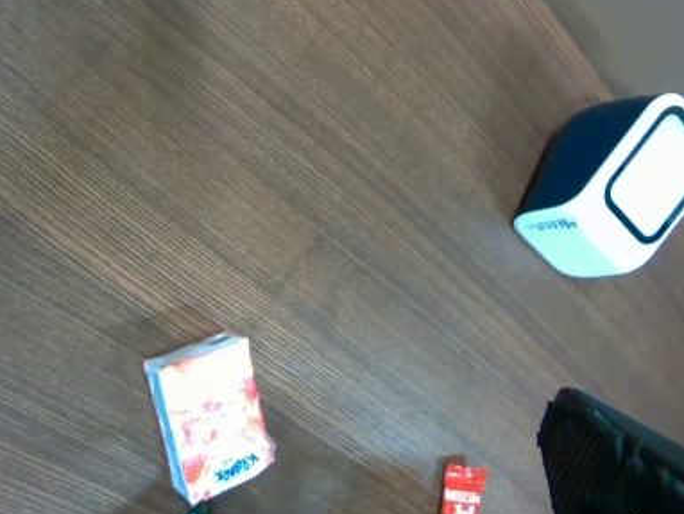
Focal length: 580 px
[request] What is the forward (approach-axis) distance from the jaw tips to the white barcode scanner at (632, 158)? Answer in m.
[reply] 0.299 m from the fingertips.
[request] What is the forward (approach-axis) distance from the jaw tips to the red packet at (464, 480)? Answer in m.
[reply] 0.215 m from the fingertips.
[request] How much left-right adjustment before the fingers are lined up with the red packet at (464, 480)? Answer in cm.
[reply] About 14.6 cm right.
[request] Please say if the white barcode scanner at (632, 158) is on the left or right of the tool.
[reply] Right, that's it.
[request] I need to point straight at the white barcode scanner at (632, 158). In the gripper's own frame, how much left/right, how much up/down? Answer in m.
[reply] It's 0.254 m right and 0.065 m down.
